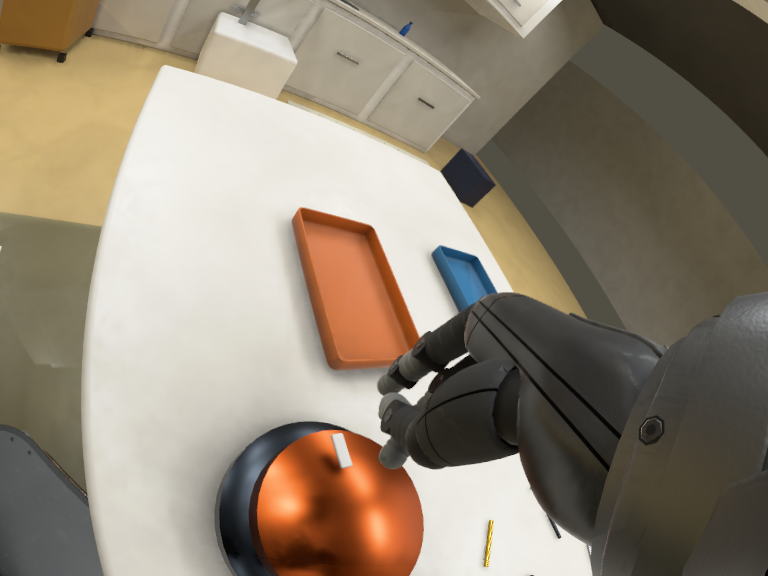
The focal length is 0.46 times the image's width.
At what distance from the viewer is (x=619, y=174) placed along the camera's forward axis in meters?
6.20

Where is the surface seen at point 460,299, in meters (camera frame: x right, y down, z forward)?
(0.127, 0.019, 0.578)

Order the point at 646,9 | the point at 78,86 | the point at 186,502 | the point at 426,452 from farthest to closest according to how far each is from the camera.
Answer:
the point at 646,9
the point at 78,86
the point at 186,502
the point at 426,452

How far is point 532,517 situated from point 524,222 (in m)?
4.99

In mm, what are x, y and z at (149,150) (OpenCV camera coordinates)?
(-302, -177, 364)

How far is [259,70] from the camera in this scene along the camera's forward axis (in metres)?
1.86

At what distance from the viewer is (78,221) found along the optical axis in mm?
927

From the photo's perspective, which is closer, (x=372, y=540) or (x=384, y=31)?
(x=372, y=540)

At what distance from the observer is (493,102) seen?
14.985 ft

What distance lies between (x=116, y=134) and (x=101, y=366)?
5.471ft

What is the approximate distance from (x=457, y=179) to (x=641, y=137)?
225.29 inches

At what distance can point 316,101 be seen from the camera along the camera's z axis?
2790 millimetres

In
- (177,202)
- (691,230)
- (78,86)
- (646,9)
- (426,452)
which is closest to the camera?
(426,452)

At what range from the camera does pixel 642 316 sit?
569.7 cm

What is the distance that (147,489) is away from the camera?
18.4 cm

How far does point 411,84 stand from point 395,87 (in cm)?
15.8

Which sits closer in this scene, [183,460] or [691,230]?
[183,460]

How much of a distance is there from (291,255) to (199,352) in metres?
0.18

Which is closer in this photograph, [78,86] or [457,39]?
[78,86]

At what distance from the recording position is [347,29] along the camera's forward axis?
7.468 ft

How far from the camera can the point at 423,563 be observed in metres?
0.27

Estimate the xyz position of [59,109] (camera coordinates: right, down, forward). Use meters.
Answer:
(-1.591, -0.875, 1.056)

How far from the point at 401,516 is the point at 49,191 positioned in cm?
153.3
